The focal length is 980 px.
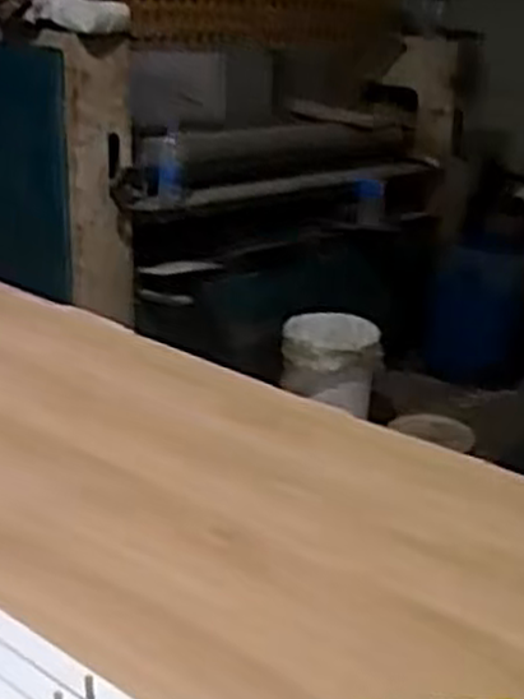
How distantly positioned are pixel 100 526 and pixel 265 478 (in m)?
0.226

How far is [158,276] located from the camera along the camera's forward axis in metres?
2.718

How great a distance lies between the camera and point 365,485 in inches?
45.61

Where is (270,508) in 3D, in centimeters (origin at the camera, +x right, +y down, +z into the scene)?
(1.0, 18.1, 109.7)

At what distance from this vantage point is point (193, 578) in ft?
3.082

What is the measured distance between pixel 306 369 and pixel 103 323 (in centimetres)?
130.3

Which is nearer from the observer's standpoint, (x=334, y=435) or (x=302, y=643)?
(x=302, y=643)

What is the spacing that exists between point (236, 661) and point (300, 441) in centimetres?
48.6

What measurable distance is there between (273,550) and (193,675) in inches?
9.24

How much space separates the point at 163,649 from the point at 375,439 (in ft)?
1.755

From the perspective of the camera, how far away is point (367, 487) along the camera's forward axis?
114.9 cm

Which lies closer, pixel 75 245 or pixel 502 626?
pixel 502 626

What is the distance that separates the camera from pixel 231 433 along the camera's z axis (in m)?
1.292

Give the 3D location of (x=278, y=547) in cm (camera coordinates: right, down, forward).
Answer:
(1.7, 20.8, 101.1)

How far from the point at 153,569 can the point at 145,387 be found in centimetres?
50.1

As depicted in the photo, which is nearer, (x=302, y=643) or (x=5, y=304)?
(x=302, y=643)

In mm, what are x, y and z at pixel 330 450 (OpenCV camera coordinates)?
(88, 131, 1251)

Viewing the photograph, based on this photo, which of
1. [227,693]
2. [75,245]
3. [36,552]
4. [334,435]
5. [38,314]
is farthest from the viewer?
[75,245]

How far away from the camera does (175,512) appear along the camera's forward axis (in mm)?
1073

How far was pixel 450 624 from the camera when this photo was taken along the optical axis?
879 millimetres

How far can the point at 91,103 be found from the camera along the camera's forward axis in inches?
98.09

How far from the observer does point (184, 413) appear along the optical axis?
1334 mm

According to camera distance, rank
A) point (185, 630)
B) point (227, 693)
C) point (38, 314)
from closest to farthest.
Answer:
point (227, 693), point (185, 630), point (38, 314)
